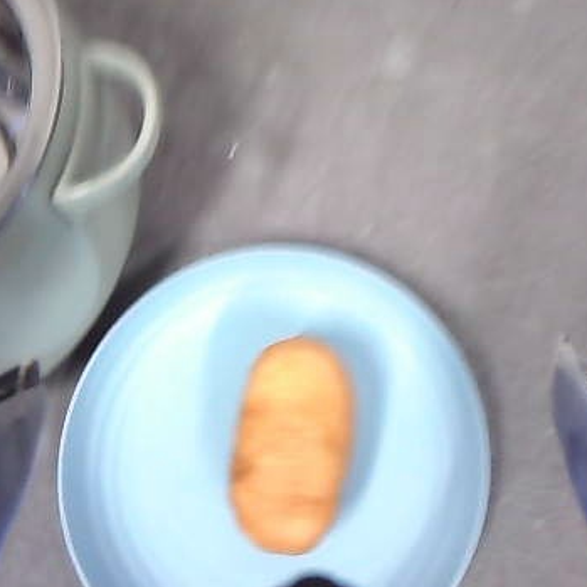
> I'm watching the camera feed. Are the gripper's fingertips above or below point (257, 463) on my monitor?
Above
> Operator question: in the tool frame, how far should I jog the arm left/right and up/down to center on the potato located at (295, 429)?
Left: 3mm / down: 122mm
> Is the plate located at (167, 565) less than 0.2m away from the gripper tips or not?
No
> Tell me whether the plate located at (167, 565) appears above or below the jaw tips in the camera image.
Below
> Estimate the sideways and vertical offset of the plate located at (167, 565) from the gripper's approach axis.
Left: 63mm / down: 201mm
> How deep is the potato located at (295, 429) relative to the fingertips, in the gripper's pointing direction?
156mm
